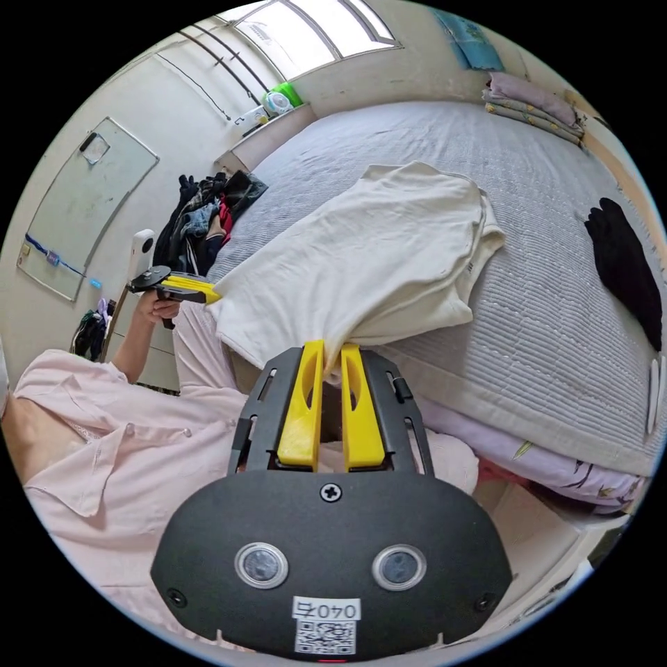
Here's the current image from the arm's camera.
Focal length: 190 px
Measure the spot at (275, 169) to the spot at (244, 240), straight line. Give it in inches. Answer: 25.4
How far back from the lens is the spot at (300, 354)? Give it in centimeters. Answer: 10.2
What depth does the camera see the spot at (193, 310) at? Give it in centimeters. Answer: 44.9
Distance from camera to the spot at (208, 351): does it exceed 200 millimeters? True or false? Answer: True
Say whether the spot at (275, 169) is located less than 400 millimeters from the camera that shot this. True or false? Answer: False
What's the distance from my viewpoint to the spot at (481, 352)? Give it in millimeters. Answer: 200
